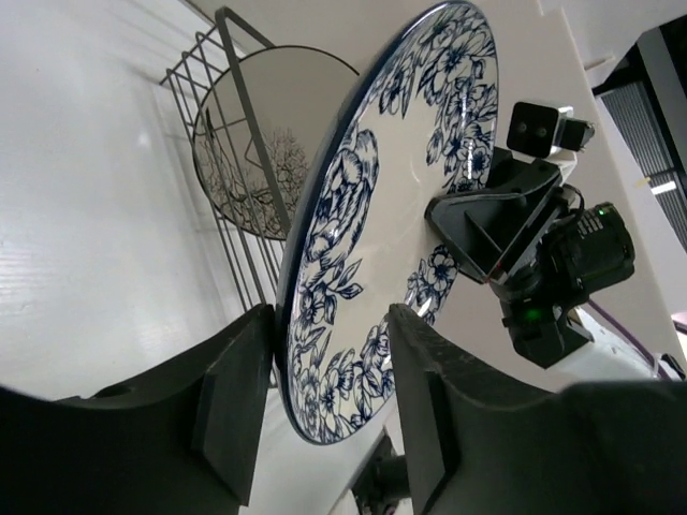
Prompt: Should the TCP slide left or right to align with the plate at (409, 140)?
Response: Right

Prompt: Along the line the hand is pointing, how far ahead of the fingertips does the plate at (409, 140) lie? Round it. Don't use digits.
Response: Nine centimetres

